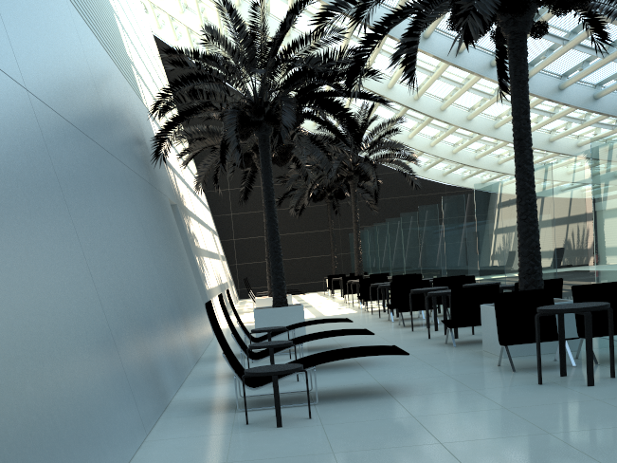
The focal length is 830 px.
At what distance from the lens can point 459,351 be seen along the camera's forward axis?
39.1ft

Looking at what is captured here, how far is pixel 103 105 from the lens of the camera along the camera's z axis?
1270cm

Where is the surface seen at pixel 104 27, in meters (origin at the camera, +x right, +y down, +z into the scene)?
(-4.08, -4.00, 17.20)

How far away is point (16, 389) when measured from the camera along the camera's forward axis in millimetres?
4372

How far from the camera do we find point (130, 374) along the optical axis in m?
7.64

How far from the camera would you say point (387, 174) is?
42055mm

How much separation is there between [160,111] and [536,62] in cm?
1104

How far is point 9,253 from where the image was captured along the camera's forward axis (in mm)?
5162

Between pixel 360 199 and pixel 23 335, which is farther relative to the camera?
pixel 360 199

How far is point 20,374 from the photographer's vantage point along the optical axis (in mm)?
4528

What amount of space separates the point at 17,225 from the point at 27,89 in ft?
7.62

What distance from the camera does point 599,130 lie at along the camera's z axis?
28173 mm

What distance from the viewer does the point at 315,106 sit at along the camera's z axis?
16.9 metres

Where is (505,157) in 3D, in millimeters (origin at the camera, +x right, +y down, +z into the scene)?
(7761, -2775, 34594)

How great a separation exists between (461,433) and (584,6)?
22.6 feet

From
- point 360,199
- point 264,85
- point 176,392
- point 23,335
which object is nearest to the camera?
point 23,335

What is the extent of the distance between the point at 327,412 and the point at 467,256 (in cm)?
1207

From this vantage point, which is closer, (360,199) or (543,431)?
(543,431)

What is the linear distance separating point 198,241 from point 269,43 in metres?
9.26

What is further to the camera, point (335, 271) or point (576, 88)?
point (335, 271)

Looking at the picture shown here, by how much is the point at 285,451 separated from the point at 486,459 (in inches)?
62.7

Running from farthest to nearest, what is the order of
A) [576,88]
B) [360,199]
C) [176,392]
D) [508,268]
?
1. [360,199]
2. [576,88]
3. [508,268]
4. [176,392]

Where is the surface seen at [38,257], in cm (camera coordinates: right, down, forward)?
(-193, 18, 584)
